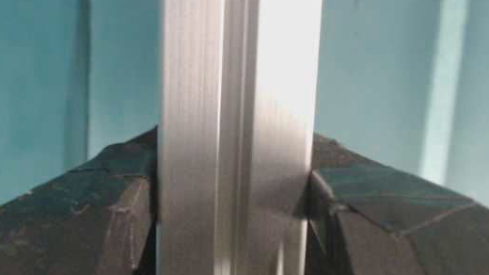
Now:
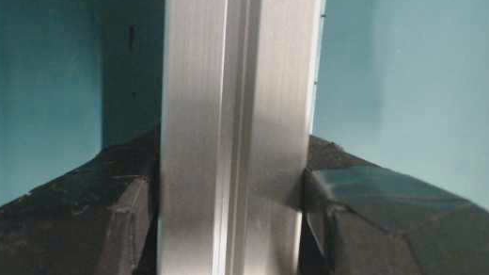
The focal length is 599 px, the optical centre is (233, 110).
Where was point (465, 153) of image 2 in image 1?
out of view
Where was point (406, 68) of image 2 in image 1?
out of view
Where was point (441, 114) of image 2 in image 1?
out of view
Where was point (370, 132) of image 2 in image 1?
out of view
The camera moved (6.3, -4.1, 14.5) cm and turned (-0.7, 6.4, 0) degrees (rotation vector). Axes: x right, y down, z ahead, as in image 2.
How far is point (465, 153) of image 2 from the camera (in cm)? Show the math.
Match in image 1: out of view, so can't triangulate
Estimated depth ~ 18.3 cm
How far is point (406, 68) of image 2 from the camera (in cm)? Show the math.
Match in image 1: out of view, so can't triangulate
Estimated depth ~ 17.7 cm
